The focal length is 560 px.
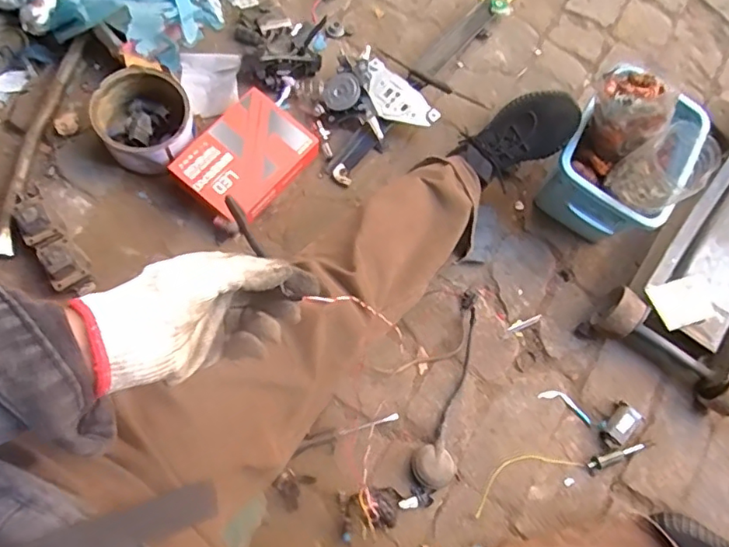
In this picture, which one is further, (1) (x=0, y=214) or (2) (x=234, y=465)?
(1) (x=0, y=214)

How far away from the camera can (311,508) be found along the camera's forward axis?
844 millimetres

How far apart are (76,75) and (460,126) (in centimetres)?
69.4

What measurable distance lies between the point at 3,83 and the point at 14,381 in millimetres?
896

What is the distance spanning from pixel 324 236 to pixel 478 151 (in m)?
0.286

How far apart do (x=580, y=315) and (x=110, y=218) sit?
0.826 meters

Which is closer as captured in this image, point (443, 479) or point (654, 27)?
point (443, 479)

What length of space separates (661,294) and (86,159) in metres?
0.986

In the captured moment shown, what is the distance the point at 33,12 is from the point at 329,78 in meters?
0.495

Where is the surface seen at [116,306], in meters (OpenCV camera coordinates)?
(-0.155, 0.021, 0.349)

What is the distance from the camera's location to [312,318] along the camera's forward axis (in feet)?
2.007

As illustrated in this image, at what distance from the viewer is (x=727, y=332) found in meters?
0.920

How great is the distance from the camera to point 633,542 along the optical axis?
2.658 feet

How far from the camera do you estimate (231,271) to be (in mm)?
379

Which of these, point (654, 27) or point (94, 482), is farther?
point (654, 27)

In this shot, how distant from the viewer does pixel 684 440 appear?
3.017 ft

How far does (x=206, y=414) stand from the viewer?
524mm

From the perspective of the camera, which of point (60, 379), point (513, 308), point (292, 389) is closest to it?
point (60, 379)

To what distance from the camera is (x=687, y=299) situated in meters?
0.914

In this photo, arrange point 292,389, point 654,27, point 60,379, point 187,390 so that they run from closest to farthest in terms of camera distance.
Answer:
point 60,379
point 187,390
point 292,389
point 654,27

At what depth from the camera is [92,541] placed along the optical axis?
378mm

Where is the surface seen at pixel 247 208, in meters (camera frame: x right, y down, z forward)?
(-0.193, -0.107, 0.924)

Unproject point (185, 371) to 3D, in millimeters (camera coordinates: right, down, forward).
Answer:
(-127, 70, 397)
